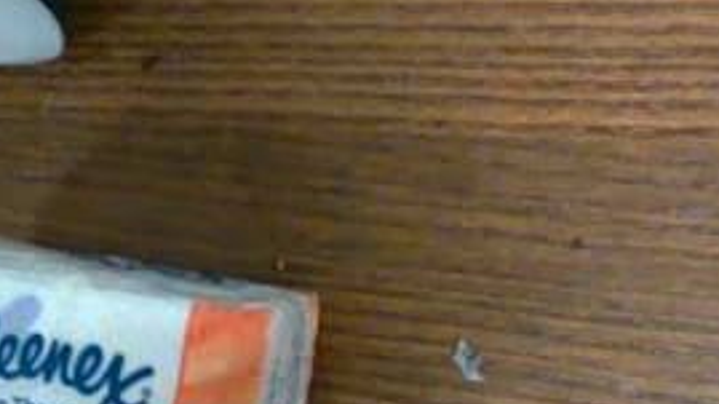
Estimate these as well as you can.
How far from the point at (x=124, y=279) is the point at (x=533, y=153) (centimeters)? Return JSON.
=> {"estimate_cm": 5.6}
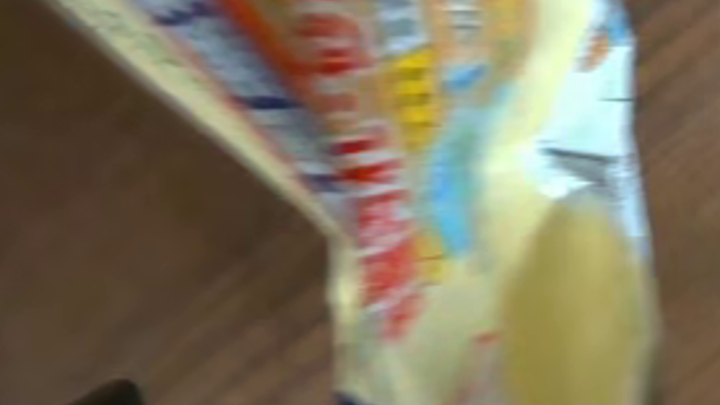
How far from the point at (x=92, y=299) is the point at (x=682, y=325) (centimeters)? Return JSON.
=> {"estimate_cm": 16.7}
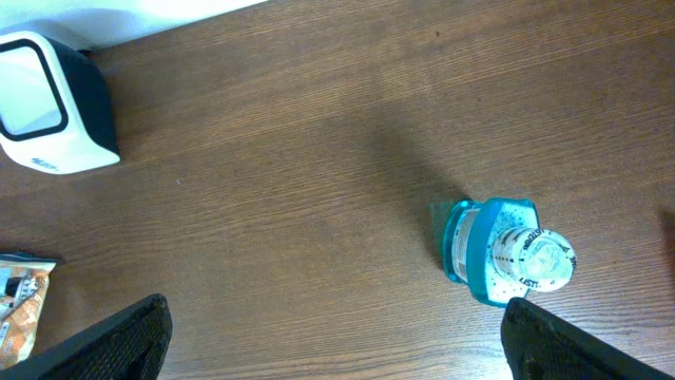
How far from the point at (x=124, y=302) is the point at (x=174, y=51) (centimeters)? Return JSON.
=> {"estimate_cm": 28.8}
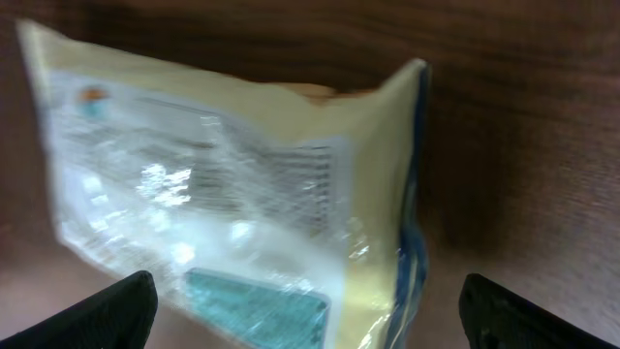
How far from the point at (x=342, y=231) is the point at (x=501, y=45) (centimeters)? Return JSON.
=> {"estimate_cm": 7.5}
